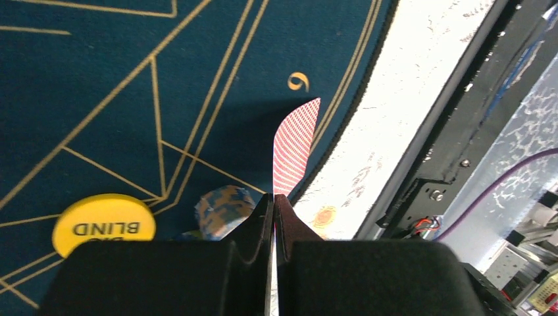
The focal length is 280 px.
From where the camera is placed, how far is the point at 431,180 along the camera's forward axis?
33.2 centimetres

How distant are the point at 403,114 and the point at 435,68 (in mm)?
46

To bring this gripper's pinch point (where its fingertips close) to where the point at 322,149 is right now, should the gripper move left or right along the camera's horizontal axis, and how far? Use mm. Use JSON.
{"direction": "right", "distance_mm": 34}

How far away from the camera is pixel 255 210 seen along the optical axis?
4.51 inches

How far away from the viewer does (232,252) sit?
1.46 inches

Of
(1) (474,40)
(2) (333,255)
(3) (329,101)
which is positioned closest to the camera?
(2) (333,255)

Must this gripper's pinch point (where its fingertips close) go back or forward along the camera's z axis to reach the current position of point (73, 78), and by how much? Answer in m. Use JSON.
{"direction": "back", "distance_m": 0.026}

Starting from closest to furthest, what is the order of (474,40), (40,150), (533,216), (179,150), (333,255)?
1. (333,255)
2. (40,150)
3. (179,150)
4. (474,40)
5. (533,216)

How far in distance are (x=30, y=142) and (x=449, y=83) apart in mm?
309

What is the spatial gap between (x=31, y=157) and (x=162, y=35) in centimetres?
8.3

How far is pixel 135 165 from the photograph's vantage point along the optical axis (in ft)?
0.511

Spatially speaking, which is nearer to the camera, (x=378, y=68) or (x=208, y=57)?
(x=208, y=57)

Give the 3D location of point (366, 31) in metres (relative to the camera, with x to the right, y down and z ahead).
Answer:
(0.056, -0.083, 0.181)

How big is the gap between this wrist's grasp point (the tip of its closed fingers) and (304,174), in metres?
0.075

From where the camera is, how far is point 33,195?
0.457 feet

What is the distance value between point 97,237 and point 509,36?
14.67 inches

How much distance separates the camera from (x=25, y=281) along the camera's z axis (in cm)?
16.0

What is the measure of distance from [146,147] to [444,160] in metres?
0.311

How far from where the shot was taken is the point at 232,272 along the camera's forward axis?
0.037m

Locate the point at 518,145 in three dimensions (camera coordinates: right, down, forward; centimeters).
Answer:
(33.9, -2.2, 39.8)

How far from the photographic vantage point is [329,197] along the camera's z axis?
258mm

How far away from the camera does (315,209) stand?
25.6 cm

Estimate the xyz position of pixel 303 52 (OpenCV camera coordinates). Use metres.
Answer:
(0.014, -0.065, 0.168)

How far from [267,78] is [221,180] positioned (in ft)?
0.236

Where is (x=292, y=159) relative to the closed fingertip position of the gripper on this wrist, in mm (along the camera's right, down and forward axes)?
(10, -20, 43)

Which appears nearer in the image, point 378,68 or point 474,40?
point 378,68

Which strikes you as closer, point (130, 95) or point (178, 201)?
point (130, 95)
